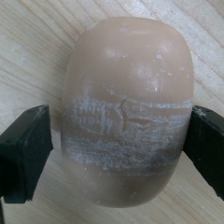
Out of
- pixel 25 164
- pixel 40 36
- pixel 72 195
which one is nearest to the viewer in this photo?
pixel 25 164

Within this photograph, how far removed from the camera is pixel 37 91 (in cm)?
10.3

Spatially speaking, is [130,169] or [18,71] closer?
[130,169]

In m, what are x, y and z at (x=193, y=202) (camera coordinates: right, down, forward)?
(0.052, 0.058, 0.132)

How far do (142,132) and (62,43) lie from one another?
0.189ft

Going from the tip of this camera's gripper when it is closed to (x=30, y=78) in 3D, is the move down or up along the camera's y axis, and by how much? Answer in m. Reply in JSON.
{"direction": "up", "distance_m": 0.023}

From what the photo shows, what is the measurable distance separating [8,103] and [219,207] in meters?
0.144

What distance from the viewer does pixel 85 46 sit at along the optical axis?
70 millimetres

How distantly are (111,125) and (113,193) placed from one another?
29 millimetres

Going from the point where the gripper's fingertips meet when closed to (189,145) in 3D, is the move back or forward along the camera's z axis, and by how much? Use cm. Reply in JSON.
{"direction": "back", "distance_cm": 2.4}

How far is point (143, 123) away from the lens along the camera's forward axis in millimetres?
73

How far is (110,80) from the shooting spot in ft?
0.223

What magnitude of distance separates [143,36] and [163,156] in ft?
0.147

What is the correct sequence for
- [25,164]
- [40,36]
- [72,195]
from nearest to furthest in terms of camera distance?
1. [25,164]
2. [40,36]
3. [72,195]

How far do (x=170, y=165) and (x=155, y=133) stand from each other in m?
0.017

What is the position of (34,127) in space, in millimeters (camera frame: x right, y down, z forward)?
(-27, 5, 71)

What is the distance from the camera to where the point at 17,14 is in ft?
0.300

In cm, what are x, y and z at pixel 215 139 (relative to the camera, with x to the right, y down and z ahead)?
(3.7, 1.0, 7.4)

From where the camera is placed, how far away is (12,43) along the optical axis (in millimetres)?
95

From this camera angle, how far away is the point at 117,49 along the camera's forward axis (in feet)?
0.220

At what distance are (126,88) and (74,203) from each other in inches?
3.65

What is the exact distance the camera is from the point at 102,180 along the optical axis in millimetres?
79

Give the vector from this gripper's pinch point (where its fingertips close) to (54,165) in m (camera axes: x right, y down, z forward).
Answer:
(-0.039, 0.025, 0.005)

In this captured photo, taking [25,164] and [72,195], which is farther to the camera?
[72,195]

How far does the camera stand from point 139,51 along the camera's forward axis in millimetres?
67

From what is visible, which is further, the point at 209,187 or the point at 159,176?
the point at 209,187

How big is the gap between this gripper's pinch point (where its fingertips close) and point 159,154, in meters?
0.038
